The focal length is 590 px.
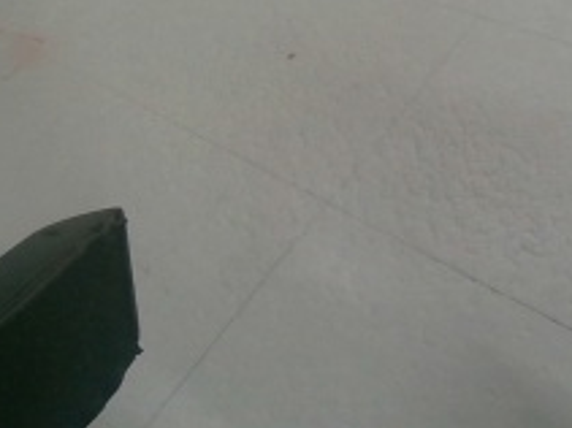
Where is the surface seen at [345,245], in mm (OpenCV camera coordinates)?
(18, 9, 172)

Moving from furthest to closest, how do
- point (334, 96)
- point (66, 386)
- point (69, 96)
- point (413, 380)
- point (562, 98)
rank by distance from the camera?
point (69, 96) > point (334, 96) > point (562, 98) > point (413, 380) > point (66, 386)

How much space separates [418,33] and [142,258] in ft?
0.406

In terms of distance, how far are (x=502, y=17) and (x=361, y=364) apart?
13.7 cm

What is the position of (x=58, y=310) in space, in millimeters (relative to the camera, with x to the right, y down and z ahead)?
(-27, 12, 77)

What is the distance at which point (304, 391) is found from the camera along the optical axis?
0.152 meters

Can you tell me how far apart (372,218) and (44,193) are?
4.41 inches

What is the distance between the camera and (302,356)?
0.158 meters

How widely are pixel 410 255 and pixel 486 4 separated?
11.0 centimetres

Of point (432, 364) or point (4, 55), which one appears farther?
point (4, 55)

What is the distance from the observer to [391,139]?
188mm

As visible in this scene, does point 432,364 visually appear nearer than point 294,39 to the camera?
Yes

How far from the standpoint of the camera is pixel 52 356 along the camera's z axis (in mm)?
76

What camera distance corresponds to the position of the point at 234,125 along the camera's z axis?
0.679ft

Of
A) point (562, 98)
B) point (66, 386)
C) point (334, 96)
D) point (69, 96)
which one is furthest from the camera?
point (69, 96)

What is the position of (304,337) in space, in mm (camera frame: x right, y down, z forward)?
(6, 33, 160)

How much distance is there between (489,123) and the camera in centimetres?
18.2

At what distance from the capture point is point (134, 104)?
8.84 inches

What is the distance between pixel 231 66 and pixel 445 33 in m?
0.080

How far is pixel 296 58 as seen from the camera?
0.716 ft

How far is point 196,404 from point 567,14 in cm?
17.8

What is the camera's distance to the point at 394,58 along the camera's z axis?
207 millimetres

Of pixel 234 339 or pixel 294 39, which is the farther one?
pixel 294 39
